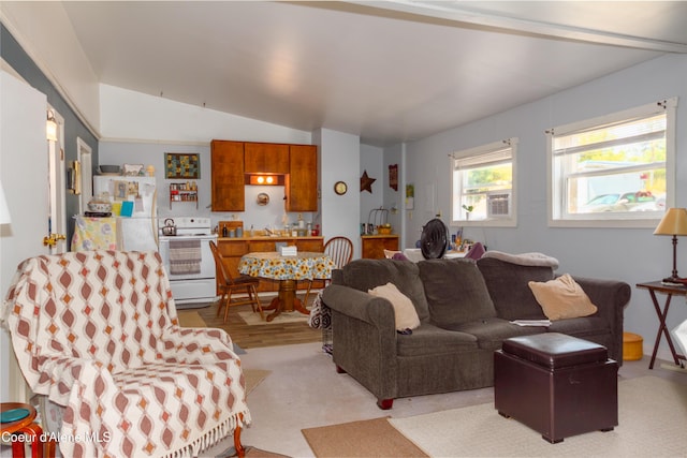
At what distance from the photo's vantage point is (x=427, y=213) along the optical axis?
24.6ft

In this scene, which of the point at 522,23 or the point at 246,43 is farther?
the point at 246,43

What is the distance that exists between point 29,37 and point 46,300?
2.13 m

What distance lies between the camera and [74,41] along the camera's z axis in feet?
17.2

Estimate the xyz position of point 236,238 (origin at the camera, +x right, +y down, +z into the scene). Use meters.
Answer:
(-1.61, 0.15, 7.23)

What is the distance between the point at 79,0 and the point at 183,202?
363 cm

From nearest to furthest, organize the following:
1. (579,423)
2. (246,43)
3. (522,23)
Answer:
(579,423), (522,23), (246,43)

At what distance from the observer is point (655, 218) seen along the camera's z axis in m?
4.10

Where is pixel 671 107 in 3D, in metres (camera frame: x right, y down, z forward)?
(2.67, -0.99, 3.92)

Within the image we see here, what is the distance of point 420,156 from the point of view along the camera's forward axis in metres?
7.78

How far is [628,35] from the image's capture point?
337 cm

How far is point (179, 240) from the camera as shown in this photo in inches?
270

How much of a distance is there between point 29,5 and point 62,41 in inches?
48.9

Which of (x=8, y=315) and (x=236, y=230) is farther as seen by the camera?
(x=236, y=230)

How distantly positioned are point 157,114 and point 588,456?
7238mm

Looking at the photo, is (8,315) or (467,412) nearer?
(8,315)

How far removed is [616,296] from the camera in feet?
11.7

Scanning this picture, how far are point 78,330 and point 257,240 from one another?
16.3 ft

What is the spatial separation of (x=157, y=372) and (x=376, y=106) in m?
4.68

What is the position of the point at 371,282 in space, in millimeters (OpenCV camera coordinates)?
(209, 394, 3531)

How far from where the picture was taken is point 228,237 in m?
7.34

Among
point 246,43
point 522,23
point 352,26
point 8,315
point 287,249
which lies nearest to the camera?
point 8,315

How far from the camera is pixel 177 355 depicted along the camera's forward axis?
264cm
